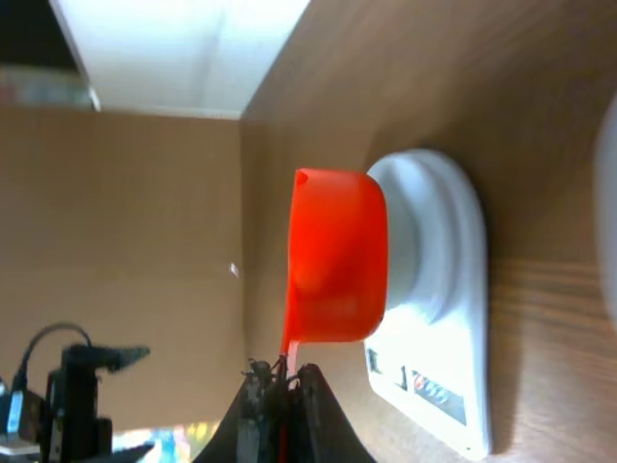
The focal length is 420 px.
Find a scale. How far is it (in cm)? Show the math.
Position in the image: (427, 346)
Edge pixels: (421, 149), (428, 431)
Apparent span = √((428 - 421)² + (431 - 149)²) = 282 px
Real span ≈ 22.3 cm
Depth = focal length × real span / apparent span = 420 × 22.3 / 282 = 33.2 cm
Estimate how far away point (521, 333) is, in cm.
26.4
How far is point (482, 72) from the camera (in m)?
0.295
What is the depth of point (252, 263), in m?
1.025
